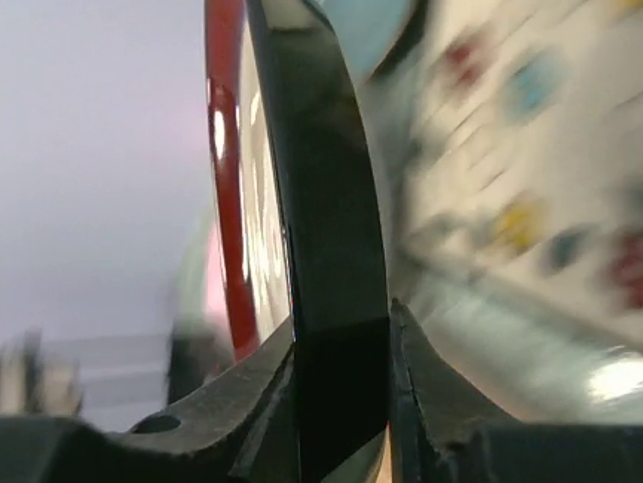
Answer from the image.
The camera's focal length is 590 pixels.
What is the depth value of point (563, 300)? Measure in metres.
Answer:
I'd estimate 0.301 metres.
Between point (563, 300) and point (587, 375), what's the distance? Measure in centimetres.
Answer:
Around 4.1 centimetres.
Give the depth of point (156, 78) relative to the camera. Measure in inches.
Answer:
Roughly 27.3 inches.
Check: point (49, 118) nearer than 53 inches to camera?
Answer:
yes
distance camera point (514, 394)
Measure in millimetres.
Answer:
Approximately 342 millimetres.
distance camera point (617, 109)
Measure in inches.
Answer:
Roughly 10.6 inches from the viewpoint.
